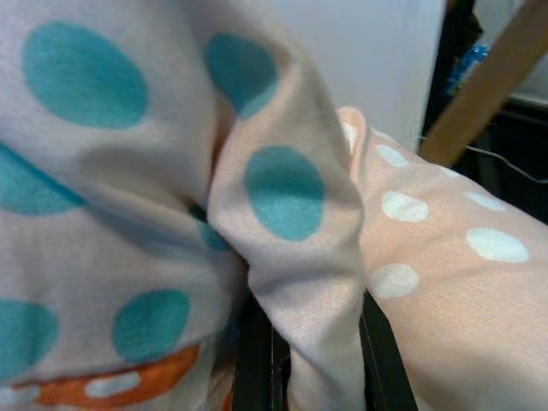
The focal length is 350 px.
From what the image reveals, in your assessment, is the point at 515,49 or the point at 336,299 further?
the point at 515,49

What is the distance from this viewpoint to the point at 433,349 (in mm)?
82

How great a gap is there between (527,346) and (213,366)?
0.072 metres

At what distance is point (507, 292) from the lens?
8.6cm

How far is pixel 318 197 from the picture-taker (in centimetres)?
6.1

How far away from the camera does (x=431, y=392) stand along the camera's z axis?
0.082 meters

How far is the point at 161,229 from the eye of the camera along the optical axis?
6.1cm

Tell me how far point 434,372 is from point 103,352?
0.236 feet

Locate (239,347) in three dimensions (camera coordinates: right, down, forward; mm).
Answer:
(-7, 28, 68)

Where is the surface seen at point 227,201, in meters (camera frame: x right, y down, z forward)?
(-0.008, 0.000, 0.061)

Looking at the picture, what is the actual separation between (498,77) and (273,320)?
0.403 m

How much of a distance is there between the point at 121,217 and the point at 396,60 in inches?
11.26

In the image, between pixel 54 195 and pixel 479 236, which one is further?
pixel 479 236

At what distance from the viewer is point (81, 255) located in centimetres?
5.8

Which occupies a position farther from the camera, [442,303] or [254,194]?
[442,303]

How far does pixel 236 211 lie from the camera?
0.198ft

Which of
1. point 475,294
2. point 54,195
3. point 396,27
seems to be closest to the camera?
point 54,195

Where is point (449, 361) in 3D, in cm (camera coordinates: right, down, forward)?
(4.1, 3.7, 8.1)

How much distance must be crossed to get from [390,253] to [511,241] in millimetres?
35

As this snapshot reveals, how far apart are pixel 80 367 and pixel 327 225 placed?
0.162ft

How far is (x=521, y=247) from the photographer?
0.328 feet

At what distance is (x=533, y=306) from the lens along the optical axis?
85mm

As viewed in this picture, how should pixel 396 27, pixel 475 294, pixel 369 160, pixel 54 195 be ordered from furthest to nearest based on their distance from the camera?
1. pixel 396 27
2. pixel 369 160
3. pixel 475 294
4. pixel 54 195
